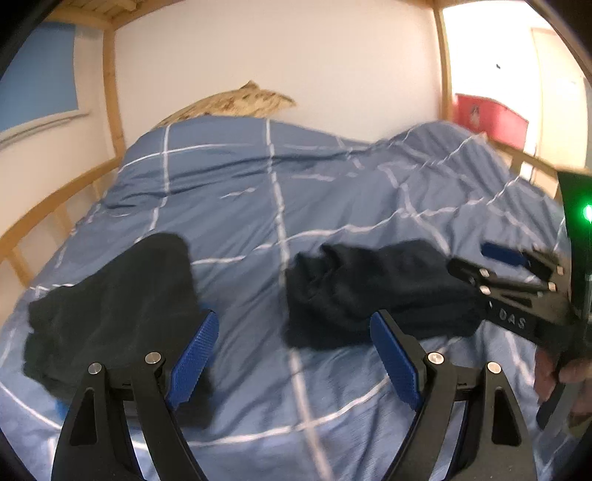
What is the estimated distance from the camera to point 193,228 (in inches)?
17.36

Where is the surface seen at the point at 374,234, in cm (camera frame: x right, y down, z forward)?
(15.4, -3.3, 41.4)

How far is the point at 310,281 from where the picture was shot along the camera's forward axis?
28.2cm

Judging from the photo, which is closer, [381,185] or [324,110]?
[381,185]

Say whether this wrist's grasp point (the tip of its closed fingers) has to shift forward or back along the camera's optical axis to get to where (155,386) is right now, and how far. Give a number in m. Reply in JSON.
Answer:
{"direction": "back", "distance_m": 0.076}

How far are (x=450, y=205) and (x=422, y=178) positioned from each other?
15.3 centimetres

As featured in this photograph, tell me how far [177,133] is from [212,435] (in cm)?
75.0

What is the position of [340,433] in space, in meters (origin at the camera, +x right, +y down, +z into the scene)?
(0.044, 0.170, 0.159)

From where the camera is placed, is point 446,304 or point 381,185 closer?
point 446,304

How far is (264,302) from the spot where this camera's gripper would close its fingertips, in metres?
0.178

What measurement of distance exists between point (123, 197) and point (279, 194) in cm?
53.7

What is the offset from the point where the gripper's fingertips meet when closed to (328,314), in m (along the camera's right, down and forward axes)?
(0.038, 0.035, 0.113)

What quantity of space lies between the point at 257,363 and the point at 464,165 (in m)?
0.950

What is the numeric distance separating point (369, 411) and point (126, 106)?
147.9 cm

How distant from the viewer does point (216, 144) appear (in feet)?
2.035

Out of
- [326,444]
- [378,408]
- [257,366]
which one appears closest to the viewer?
[326,444]

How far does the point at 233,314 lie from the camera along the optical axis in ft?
0.935

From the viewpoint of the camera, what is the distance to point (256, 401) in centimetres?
19.3

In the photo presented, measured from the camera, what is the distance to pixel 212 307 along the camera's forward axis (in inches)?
11.64

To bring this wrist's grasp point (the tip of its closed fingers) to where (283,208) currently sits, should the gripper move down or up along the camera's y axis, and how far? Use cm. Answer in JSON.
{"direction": "up", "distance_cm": 12.5}

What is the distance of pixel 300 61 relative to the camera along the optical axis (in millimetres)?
818

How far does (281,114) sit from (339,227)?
0.840 metres

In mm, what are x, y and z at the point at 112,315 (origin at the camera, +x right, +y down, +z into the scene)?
(-166, 58, 153)

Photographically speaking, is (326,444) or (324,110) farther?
(324,110)

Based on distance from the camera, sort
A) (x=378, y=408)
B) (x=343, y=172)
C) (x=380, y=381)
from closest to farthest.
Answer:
(x=378, y=408), (x=380, y=381), (x=343, y=172)

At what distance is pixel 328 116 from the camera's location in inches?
38.86

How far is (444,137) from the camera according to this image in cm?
78.5
